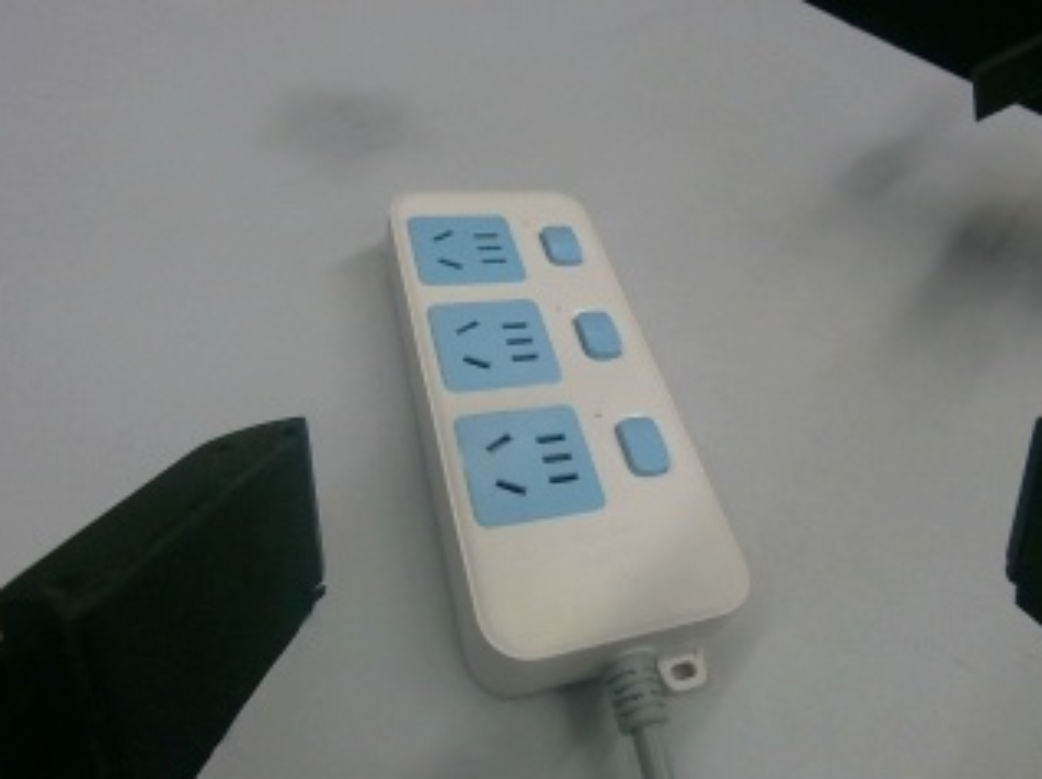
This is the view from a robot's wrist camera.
- teleop here, will the power strip at <596, 557> fit between the pads at 4.5 cm open?
A. Yes
B. No
- B.
- What's the distance from my viewpoint to the power strip at <596, 557>?
A. 37.1 cm
B. 17.4 cm
- B.
